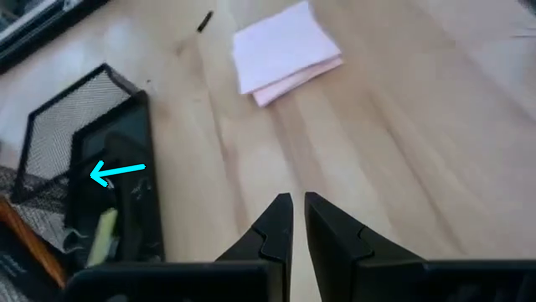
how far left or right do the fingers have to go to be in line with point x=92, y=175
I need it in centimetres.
left 15
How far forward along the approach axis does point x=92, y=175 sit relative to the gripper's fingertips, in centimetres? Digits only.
10
